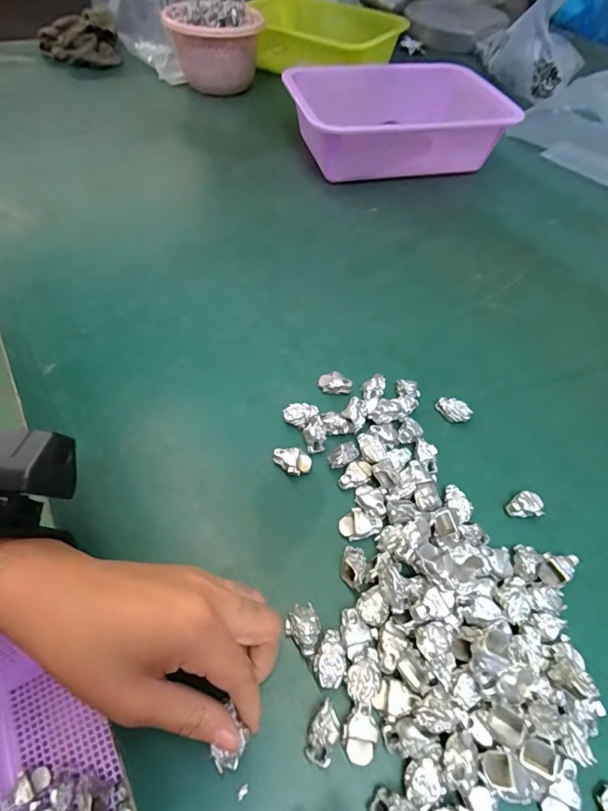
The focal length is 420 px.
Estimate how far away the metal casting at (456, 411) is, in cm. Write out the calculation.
Opposite edges: (436, 402), (470, 419)
Real size ≈ 2.9 cm
Apparent size = sqrt((470 - 436)^2 + (419 - 402)^2) = 38 px
Depth = focal length * real size / apparent size = 420 * 2.9 / 38 = 32.1 cm
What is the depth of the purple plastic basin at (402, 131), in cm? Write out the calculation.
Opposite edges: (298, 125), (523, 119)
Real size ≈ 30.0 cm
Apparent size = sqrt((523 - 298)^2 + (125 - 119)^2) = 225 px
Depth = focal length * real size / apparent size = 420 * 30.0 / 225 = 56.0 cm
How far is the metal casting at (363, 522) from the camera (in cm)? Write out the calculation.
Opposite edges: (338, 524), (383, 524)
Real size ≈ 2.8 cm
Apparent size = 383 - 338 = 45 px
Depth = focal length * real size / apparent size = 420 * 2.8 / 45 = 26.1 cm
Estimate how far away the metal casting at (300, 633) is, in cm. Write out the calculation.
Opposite edges: (307, 603), (307, 658)
Real size ≈ 3.0 cm
Apparent size = 658 - 603 = 55 px
Depth = focal length * real size / apparent size = 420 * 3.0 / 55 = 22.9 cm
